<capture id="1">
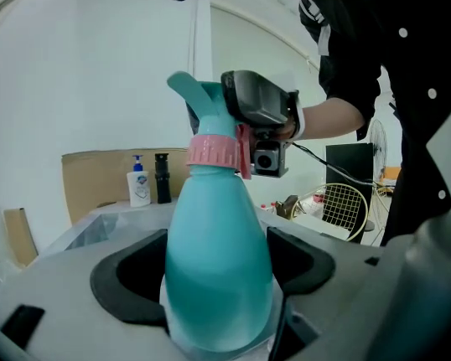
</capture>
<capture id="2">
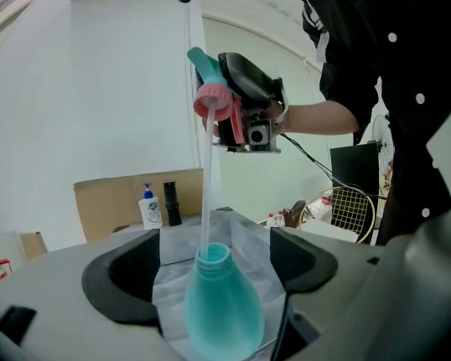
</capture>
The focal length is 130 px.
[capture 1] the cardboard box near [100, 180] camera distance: 39.1 centimeters.
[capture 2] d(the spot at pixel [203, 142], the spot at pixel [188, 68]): 43.5 centimeters.
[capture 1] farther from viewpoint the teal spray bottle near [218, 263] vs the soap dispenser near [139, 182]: The soap dispenser.
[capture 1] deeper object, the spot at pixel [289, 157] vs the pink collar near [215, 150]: The spot at pixel [289, 157].
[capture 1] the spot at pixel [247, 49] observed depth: 76.8 centimeters.
